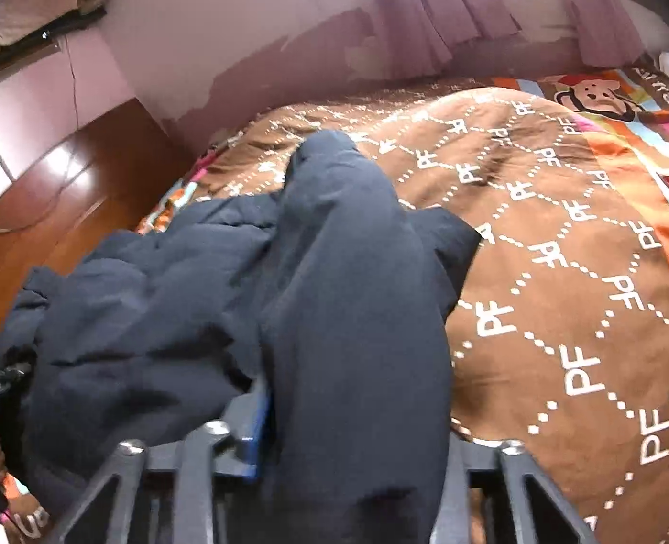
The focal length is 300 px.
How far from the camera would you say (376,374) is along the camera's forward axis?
0.075 m

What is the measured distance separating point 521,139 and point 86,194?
3.784 ft

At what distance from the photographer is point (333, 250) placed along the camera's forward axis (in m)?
0.101

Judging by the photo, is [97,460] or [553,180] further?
[553,180]

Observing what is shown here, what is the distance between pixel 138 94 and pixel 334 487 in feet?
5.035

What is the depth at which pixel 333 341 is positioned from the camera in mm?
83

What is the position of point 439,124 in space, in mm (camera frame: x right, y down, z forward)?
(148, -211, 360)

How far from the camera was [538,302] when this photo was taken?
0.162 metres

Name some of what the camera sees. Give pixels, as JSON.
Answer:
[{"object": "bed", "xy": [589, 275]}]

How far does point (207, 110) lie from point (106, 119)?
437 mm

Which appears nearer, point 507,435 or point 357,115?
point 507,435

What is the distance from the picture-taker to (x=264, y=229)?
186 mm

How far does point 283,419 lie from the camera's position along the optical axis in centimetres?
7.9

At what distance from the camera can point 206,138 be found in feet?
3.694

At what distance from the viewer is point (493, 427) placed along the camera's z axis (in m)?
0.128

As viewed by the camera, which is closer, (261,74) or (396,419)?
(396,419)

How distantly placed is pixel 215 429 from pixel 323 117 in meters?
0.753

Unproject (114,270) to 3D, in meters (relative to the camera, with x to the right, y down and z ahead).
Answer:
(-0.160, -0.005, 0.171)
